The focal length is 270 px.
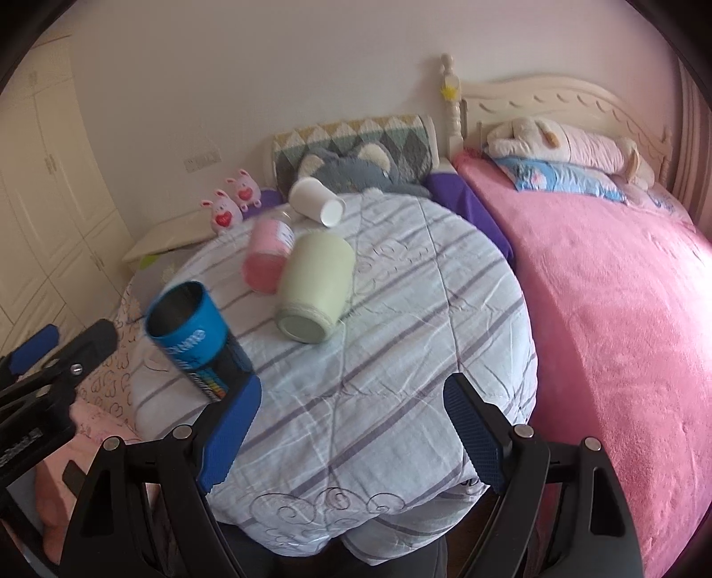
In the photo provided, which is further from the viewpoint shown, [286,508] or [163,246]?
[163,246]

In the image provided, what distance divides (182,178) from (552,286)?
1810 mm

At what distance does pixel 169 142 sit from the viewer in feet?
3.68

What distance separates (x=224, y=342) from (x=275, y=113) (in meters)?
1.28

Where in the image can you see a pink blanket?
(623, 311)

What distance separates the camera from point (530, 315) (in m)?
0.53

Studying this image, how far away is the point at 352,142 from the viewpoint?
3.183 ft

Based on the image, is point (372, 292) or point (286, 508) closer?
point (286, 508)

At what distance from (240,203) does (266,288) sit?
2.515 ft

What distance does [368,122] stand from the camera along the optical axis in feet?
3.21

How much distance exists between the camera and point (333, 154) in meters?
0.94

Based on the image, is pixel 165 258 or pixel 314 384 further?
pixel 165 258

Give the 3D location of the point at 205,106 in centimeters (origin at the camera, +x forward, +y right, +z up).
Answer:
(99.2, -74.4, 102.3)

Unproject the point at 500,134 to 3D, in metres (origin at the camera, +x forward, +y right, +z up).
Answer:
(0.873, 0.643, 0.729)

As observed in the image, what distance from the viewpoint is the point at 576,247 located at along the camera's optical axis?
525mm

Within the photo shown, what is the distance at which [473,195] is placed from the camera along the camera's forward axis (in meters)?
0.76

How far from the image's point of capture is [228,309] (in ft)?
1.11

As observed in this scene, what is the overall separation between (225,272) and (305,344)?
21.5cm
